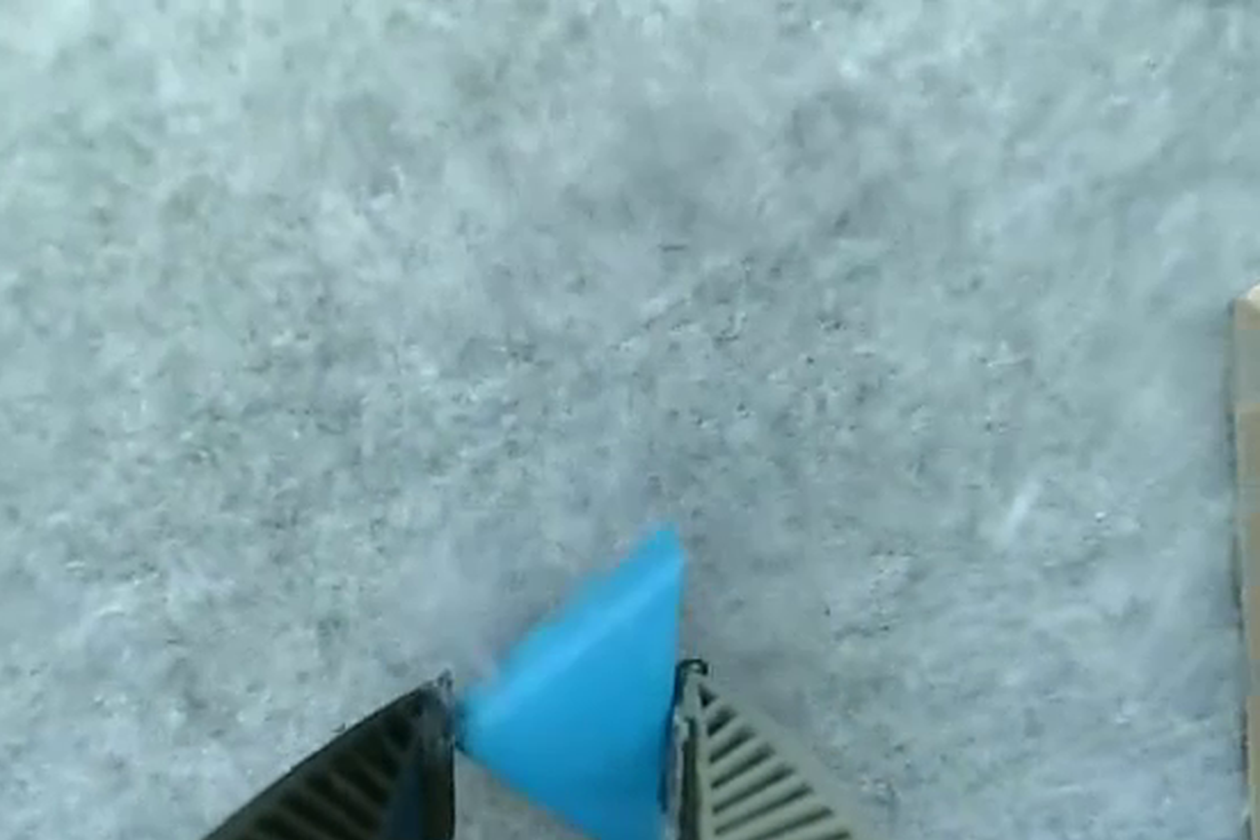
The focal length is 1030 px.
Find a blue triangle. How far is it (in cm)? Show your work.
Pixel: (586, 706)
Endpoints: (471, 688), (671, 704)
Span in the image = √((671 − 471)² + (704 − 688)²) = 201 px
Real span ≈ 2.6 cm
Distance = focal length × real span / span in the image = 1030 × 2.6 / 201 = 13.3 cm
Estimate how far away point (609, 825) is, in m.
0.129
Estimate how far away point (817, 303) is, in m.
0.113
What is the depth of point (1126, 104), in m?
0.103
